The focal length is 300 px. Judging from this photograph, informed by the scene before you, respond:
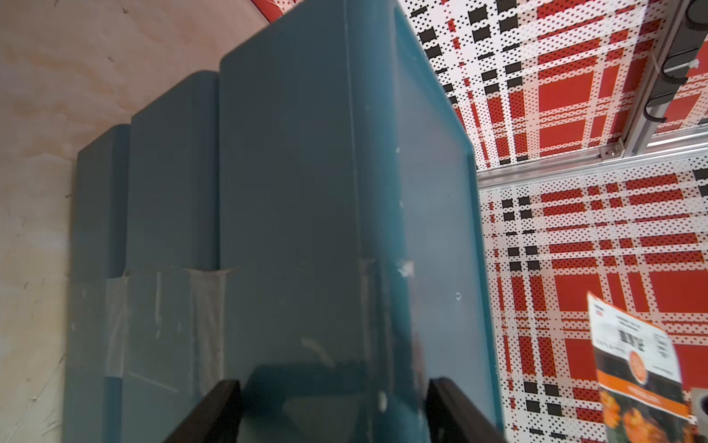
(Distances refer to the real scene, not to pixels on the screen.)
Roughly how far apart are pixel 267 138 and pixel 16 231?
18.2 centimetres

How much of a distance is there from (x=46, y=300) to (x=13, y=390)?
0.154 ft

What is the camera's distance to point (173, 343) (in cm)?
11.3

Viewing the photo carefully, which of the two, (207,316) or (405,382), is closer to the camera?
(405,382)

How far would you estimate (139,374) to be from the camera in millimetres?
123

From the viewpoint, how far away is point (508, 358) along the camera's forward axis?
25.26 inches

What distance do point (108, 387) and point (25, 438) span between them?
0.076 meters

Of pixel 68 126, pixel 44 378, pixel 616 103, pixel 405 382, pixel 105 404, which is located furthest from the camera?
pixel 616 103

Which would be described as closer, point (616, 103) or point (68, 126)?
point (68, 126)

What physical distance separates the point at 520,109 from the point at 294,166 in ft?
1.973

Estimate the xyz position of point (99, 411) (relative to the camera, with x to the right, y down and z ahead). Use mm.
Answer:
(-131, 91, 139)

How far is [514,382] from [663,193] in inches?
17.25

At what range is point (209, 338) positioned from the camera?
0.103 meters

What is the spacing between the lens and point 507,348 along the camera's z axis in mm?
649

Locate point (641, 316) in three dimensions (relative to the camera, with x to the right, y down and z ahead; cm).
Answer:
(50.8, 15.8, 57.3)

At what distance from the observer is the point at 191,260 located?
111mm

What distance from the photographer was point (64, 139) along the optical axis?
0.183 metres

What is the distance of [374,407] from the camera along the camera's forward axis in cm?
7.2

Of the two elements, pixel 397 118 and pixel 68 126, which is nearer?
pixel 397 118

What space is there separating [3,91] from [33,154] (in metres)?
0.036

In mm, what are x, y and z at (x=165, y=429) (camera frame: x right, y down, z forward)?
(-75, 77, 110)

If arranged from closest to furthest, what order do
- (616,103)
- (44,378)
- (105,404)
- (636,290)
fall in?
(105,404) < (44,378) < (616,103) < (636,290)

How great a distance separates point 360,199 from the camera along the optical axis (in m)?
0.081
